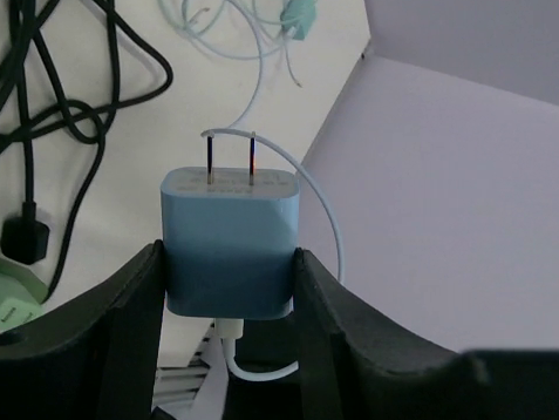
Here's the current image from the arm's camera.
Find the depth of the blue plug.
135 mm
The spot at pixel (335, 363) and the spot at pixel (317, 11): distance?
678 mm
